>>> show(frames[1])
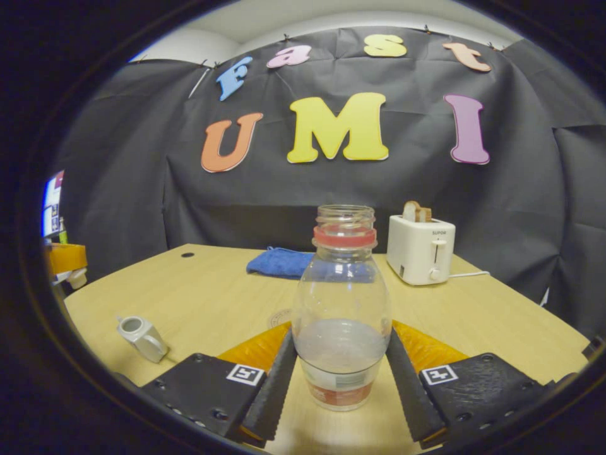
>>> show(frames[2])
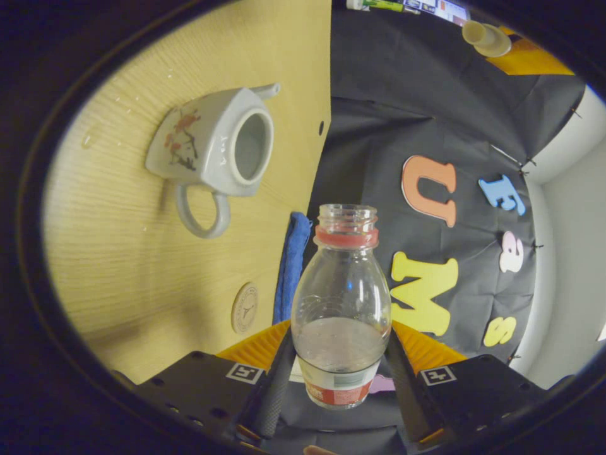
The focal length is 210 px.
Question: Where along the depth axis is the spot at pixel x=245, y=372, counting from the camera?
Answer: About 64 millimetres.

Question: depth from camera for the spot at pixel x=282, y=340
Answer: About 102 millimetres.

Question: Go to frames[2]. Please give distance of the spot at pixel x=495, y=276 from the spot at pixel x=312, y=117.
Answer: About 1087 millimetres.

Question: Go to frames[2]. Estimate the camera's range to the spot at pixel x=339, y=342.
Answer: About 84 millimetres.

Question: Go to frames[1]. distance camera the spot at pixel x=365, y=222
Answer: About 90 millimetres.

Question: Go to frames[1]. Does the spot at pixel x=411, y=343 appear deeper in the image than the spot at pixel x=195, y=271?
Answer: No.

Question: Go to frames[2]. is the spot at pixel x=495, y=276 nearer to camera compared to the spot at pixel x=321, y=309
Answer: No.

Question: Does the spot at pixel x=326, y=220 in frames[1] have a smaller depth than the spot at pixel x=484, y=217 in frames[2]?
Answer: Yes.

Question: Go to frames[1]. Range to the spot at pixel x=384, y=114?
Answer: About 553 millimetres.

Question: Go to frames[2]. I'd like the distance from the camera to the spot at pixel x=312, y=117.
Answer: About 468 millimetres.

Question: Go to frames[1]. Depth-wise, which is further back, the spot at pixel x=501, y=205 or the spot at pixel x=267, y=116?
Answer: The spot at pixel x=267, y=116.

